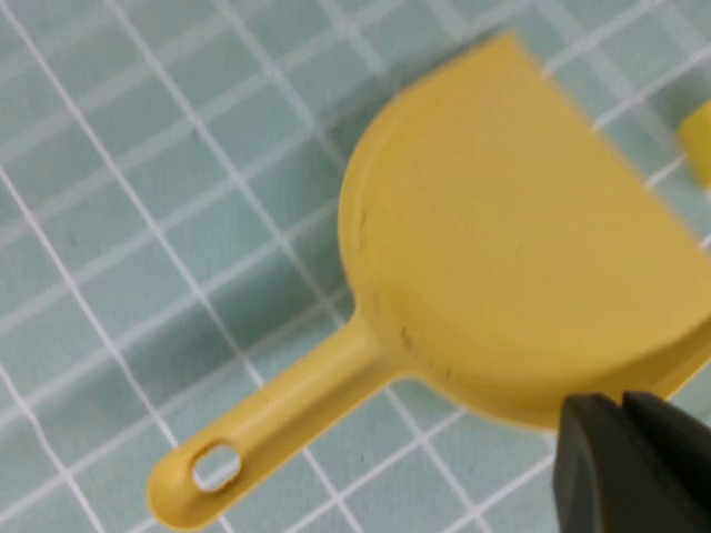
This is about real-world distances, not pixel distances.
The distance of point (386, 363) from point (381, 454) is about 6.8 centimeters.
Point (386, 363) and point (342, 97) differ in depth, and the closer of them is point (386, 363).
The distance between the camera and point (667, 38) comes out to 37.5 centimeters.
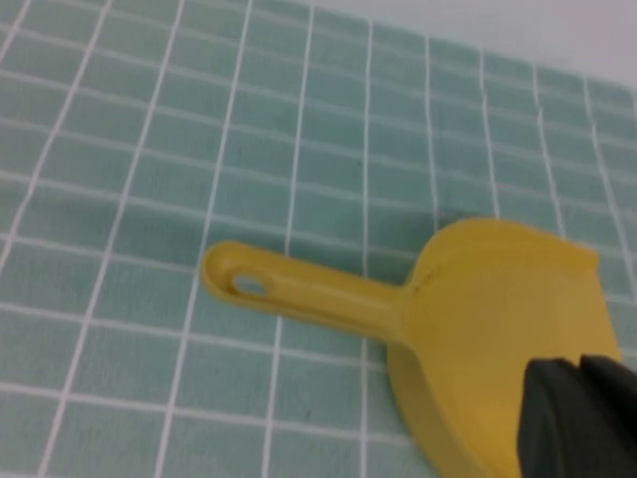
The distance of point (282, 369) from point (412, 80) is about 29.3 centimeters.
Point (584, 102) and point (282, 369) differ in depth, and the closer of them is point (282, 369).
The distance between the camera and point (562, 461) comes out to 8.0 centimeters.
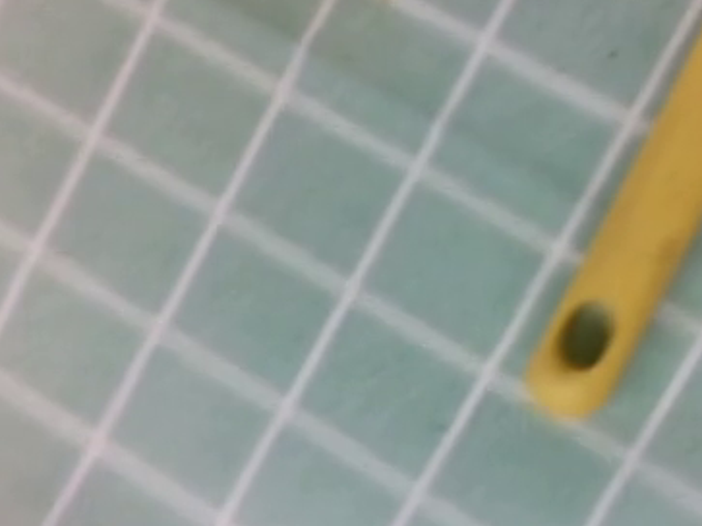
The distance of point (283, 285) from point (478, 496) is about 8.5 centimeters.
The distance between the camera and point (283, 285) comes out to 35.2 centimeters.
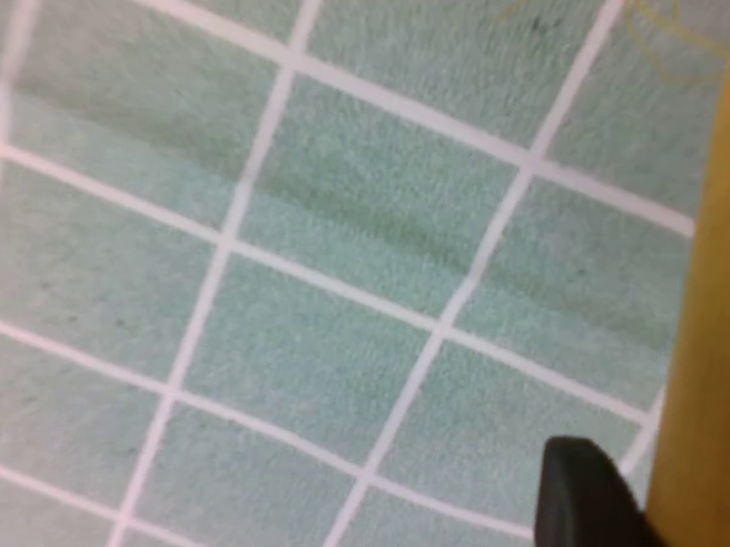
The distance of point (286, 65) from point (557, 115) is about 5.0 centimeters.
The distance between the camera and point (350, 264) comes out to 15.0 centimeters.
